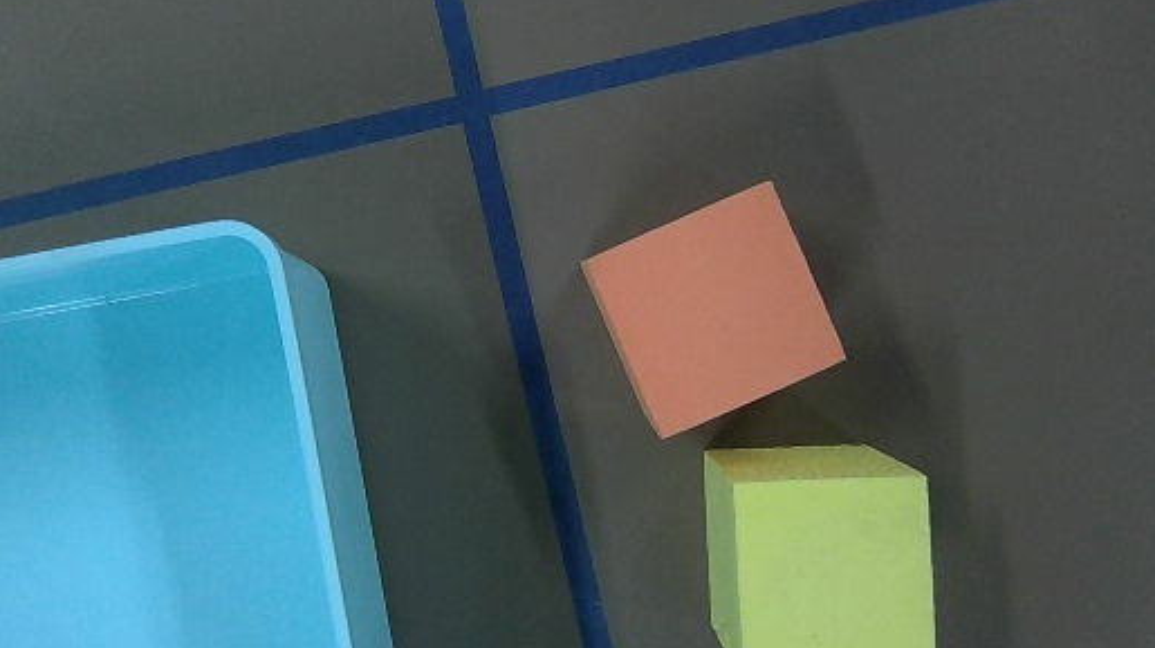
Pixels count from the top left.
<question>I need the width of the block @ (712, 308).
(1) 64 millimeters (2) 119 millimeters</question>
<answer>(1) 64 millimeters</answer>
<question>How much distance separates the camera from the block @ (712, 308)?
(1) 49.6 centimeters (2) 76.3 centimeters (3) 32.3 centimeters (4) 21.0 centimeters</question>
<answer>(3) 32.3 centimeters</answer>
